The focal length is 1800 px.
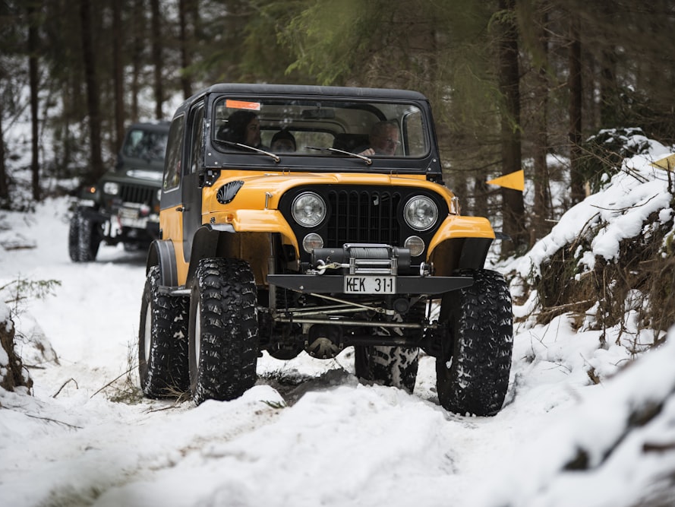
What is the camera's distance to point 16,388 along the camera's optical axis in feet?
36.6

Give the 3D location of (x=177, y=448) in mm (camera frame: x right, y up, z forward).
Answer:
(-703, -853, 7895)

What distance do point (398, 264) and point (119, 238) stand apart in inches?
801

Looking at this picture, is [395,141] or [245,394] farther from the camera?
[395,141]

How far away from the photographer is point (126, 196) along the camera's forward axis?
99.4ft

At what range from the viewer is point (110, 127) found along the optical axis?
61764mm

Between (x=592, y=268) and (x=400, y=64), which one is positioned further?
(x=400, y=64)

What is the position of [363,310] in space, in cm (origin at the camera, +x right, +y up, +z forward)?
(17, -36, 1151)

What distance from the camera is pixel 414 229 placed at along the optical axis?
11.1 metres

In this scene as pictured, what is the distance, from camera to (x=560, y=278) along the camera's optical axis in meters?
14.8

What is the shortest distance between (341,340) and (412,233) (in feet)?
2.78

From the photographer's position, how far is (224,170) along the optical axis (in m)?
12.3

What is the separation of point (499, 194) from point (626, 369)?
16.8 meters

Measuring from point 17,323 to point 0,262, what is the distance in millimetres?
16700

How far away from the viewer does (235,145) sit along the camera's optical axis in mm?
12473

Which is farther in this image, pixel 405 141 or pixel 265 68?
pixel 265 68

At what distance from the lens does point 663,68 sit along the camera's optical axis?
31.5 ft

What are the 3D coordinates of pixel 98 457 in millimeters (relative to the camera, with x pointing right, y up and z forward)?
(-1017, -868, 7647)

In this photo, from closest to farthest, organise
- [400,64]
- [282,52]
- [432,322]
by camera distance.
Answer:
[432,322]
[400,64]
[282,52]

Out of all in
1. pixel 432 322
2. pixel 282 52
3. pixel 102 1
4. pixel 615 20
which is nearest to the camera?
pixel 615 20

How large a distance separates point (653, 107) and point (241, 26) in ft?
78.5

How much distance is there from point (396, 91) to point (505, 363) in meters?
3.01

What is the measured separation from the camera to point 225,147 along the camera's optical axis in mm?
12481
